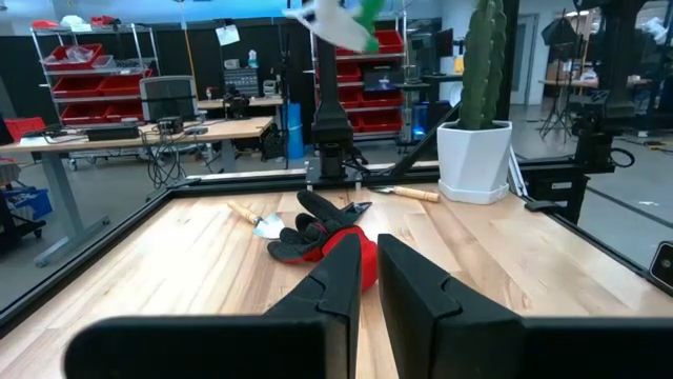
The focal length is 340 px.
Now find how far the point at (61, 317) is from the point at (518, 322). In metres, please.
That's roughly 0.51 m.
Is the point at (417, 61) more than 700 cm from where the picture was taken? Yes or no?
No
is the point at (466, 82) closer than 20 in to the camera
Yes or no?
No
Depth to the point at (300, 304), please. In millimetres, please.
It's roughly 63 mm from the lens.
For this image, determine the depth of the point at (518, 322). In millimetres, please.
36 mm from the camera.
